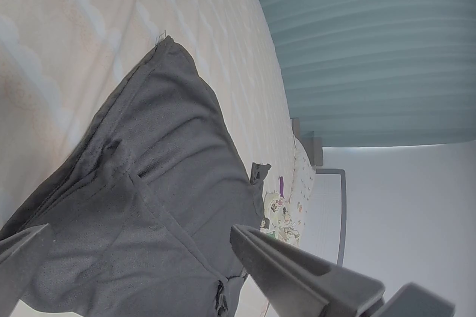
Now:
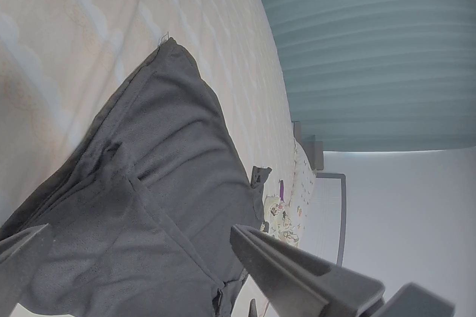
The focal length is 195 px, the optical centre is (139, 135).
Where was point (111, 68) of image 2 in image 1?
[110, 67]
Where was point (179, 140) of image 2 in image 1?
[178, 137]
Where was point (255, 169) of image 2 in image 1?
[254, 165]
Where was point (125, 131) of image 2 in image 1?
[124, 129]
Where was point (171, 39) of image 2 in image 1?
[168, 37]
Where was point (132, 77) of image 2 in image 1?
[131, 76]
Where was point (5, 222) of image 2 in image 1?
[8, 220]
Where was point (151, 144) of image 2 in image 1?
[150, 141]
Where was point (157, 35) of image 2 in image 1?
[155, 33]
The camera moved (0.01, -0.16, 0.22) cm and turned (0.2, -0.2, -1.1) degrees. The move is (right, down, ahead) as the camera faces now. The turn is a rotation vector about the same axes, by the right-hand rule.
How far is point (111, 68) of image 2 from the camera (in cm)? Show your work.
Match in image 1: (110, 67)
Lens distortion: small
With the camera's turn undone = (110, 67) rotated by (-0.2, 0.2, 1.1) degrees = (112, 67)
Shift in x = 112 - 111 = 1 px, too small to triangulate
Depth ≈ 17.0 cm
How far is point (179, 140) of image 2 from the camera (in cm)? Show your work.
Match in image 1: (178, 137)
Lens distortion: small
With the camera's turn undone = (178, 137) rotated by (-0.2, 0.2, 1.1) degrees = (179, 138)
Shift in y = 138 - 140 = -2 px, too small to triangulate
Depth ≈ 22.6 cm
